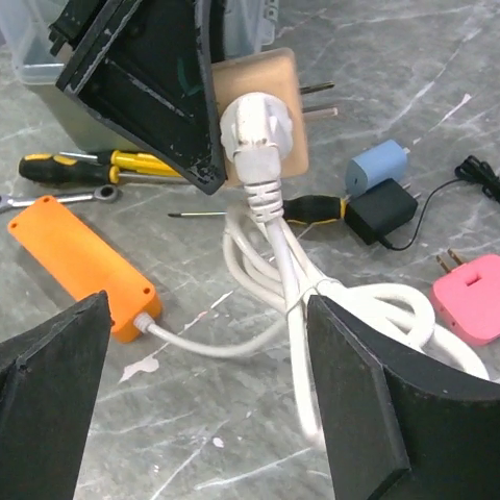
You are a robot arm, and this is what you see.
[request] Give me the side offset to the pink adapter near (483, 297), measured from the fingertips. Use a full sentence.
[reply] I need to move sideways to line up with the pink adapter near (483, 297), and the move is 196 mm right.
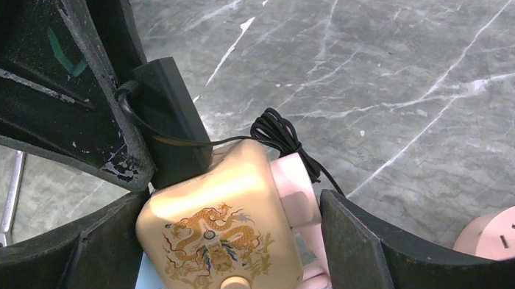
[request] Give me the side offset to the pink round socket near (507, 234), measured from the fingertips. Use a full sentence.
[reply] I need to move sideways to line up with the pink round socket near (507, 234), and the move is 159 mm right.
